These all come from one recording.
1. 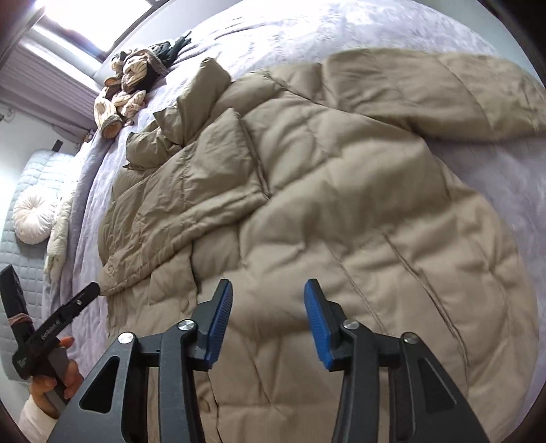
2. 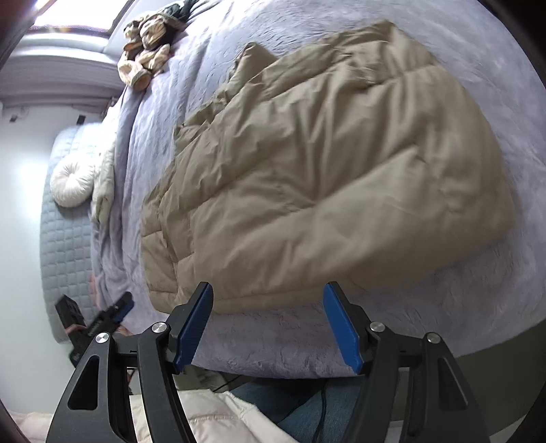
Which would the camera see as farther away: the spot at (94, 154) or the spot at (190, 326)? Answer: The spot at (94, 154)
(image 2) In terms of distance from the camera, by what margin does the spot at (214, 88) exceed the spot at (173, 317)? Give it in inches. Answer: 10.4 in
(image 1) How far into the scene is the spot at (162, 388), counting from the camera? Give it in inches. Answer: 1.7 in
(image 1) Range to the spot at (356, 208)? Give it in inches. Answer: 5.6 in
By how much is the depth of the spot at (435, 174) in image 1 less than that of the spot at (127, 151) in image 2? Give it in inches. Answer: 20.9 in
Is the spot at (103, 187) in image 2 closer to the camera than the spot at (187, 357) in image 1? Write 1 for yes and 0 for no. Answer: 0
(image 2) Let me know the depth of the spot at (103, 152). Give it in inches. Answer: 27.7 in
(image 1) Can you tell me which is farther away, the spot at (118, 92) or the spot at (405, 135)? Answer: The spot at (118, 92)
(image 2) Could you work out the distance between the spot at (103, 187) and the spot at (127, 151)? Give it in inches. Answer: 6.5 in
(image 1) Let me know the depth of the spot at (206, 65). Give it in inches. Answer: 9.0 in
